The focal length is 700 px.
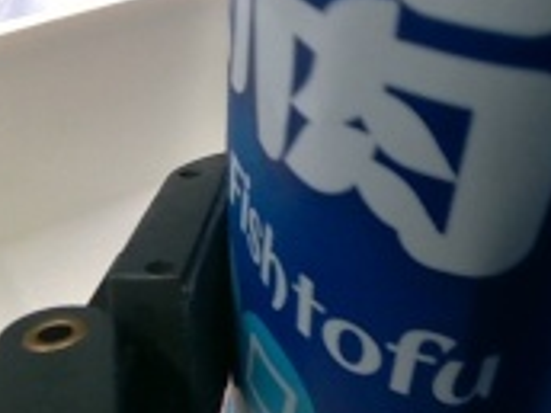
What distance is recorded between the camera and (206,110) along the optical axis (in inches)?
8.93

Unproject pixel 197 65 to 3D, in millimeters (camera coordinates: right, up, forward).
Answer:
(-23, 42, 209)

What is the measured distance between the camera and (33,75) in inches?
7.24

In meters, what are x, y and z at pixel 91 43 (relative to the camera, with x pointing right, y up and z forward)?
(-0.048, 0.043, 0.185)

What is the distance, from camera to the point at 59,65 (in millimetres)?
186

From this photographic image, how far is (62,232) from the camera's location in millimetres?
233

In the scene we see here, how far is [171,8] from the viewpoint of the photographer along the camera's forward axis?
189 mm

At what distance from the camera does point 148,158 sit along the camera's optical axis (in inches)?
9.06

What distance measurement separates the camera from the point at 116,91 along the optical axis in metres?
0.202

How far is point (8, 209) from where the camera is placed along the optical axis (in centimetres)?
21.8

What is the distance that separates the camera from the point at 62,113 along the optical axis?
19.9 centimetres
